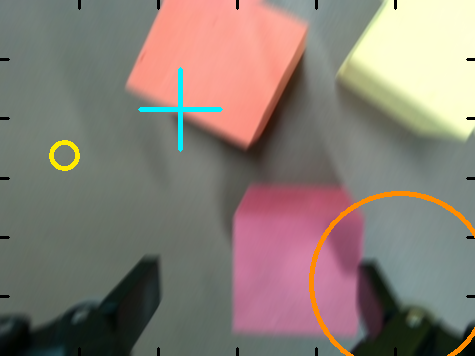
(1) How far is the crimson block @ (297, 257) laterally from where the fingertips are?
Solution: right 1.8 centimetres
